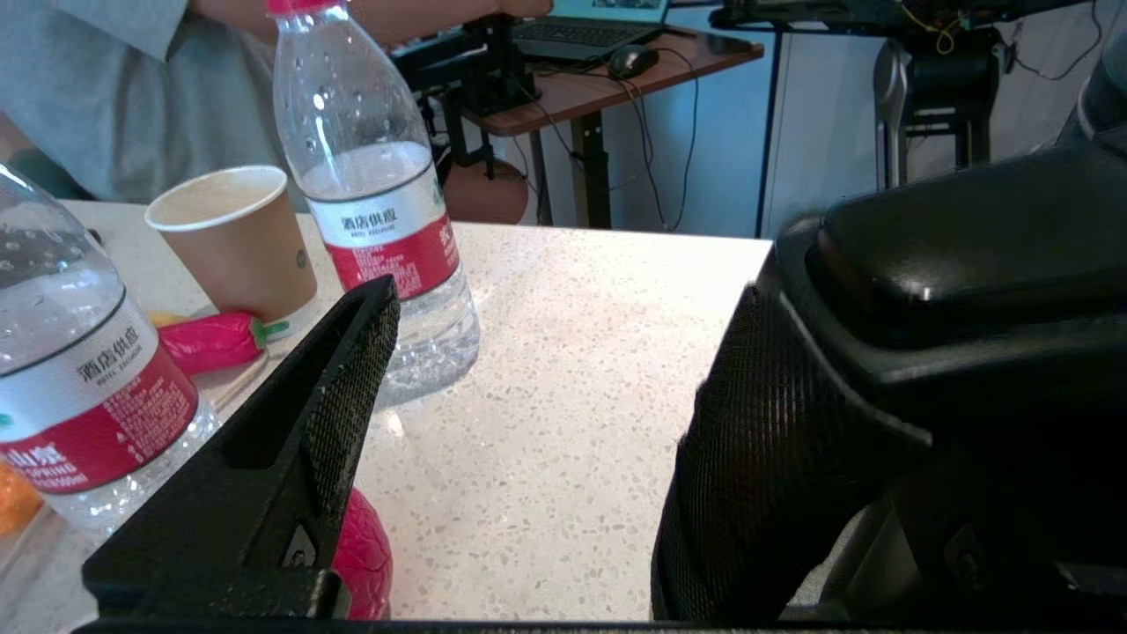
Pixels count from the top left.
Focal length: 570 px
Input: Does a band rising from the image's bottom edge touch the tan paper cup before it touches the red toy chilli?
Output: no
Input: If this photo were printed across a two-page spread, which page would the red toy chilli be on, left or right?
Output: left
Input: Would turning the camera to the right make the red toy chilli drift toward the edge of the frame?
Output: yes
